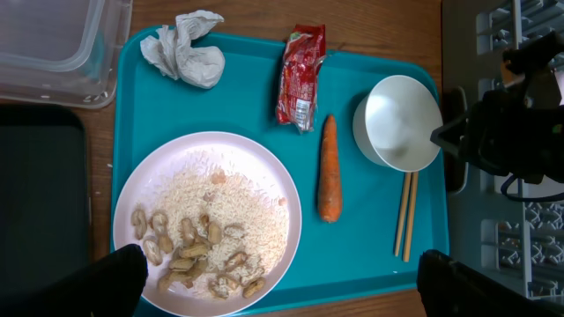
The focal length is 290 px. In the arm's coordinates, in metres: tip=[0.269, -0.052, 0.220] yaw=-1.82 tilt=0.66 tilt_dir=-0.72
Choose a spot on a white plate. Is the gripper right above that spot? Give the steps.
White plate: pixel (233, 151)
Where the gripper would land: (212, 214)
Error right in the picture: about 0.020 m
Error up in the picture: about 0.067 m
Picture right, in the arm's axes = (cos(yaw), sin(yaw)) = (cos(-1.82), sin(-1.82)) = (-0.247, -0.969)
Picture up, in the arm's axes = (-sin(yaw), cos(yaw)) = (0.969, -0.247)
Move = error right * picture right + error up * picture up = 0.020 * (-0.247, -0.969) + 0.067 * (0.969, -0.247) = (0.060, -0.036) m
Goal = tip + move = (0.269, -0.052) + (0.060, -0.036) = (0.329, -0.088) m
Distance to move = sqrt(0.060^2 + (-0.036)^2) = 0.070 m
Lined up (within 0.02 m)? 0.070 >= 0.02, so no
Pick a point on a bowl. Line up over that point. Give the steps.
Bowl: pixel (397, 120)
Where the gripper would land: (212, 214)
Error right in the picture: about 0.236 m
Error up in the picture: about 0.121 m
Picture right, in the arm's axes = (cos(yaw), sin(yaw)) = (cos(-1.82), sin(-1.82)) = (-0.247, -0.969)
Picture up, in the arm's axes = (-sin(yaw), cos(yaw)) = (0.969, -0.247)
Move = error right * picture right + error up * picture up = 0.236 * (-0.247, -0.969) + 0.121 * (0.969, -0.247) = (0.059, -0.259) m
Goal = tip + move = (0.269, -0.052) + (0.059, -0.259) = (0.328, -0.311) m
Distance to move = sqrt(0.059^2 + (-0.259)^2) = 0.266 m
Lined up already (within 0.02 m)? 0.266 >= 0.02, so no
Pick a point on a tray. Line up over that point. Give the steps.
Tray: pixel (345, 268)
Where the gripper would land: (212, 214)
Error right in the picture: about 0.166 m
Error up in the picture: about -0.069 m
Picture right, in the arm's axes = (cos(yaw), sin(yaw)) = (cos(-1.82), sin(-1.82)) = (-0.247, -0.969)
Picture up, in the arm's axes = (-sin(yaw), cos(yaw)) = (0.969, -0.247)
Move = error right * picture right + error up * picture up = 0.166 * (-0.247, -0.969) + (-0.069) * (0.969, -0.247) = (-0.108, -0.144) m
Goal = tip + move = (0.269, -0.052) + (-0.108, -0.144) = (0.161, -0.196) m
Distance to move = sqrt((-0.108)^2 + (-0.144)^2) = 0.180 m
Lined up already (within 0.02 m)? 0.180 >= 0.02, so no
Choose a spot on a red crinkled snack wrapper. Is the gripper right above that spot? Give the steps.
Red crinkled snack wrapper: pixel (304, 52)
Where the gripper would land: (212, 214)
Error right in the picture: about 0.098 m
Error up in the picture: about 0.188 m
Picture right, in the arm's axes = (cos(yaw), sin(yaw)) = (cos(-1.82), sin(-1.82)) = (-0.247, -0.969)
Picture up, in the arm's axes = (-sin(yaw), cos(yaw)) = (0.969, -0.247)
Move = error right * picture right + error up * picture up = 0.098 * (-0.247, -0.969) + 0.188 * (0.969, -0.247) = (0.158, -0.141) m
Goal = tip + move = (0.269, -0.052) + (0.158, -0.141) = (0.427, -0.193) m
Distance to move = sqrt(0.158^2 + (-0.141)^2) = 0.212 m
Lined up (within 0.02 m)? 0.212 >= 0.02, so no
